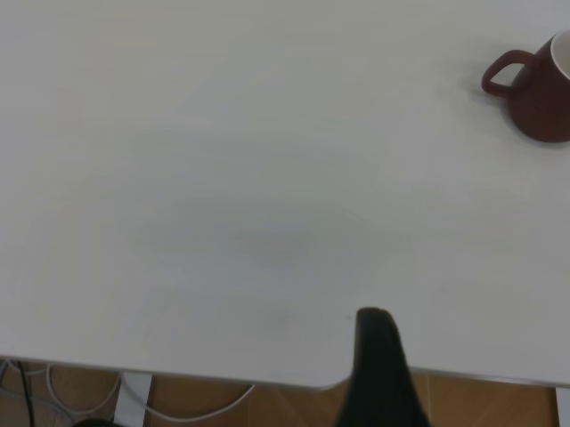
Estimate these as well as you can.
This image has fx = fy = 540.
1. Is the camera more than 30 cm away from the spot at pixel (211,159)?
Yes.
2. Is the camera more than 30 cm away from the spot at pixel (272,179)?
Yes.
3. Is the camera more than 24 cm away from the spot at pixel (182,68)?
Yes.
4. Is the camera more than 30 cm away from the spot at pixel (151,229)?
Yes.
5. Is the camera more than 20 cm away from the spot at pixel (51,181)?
Yes.
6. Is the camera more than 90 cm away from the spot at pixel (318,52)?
No.
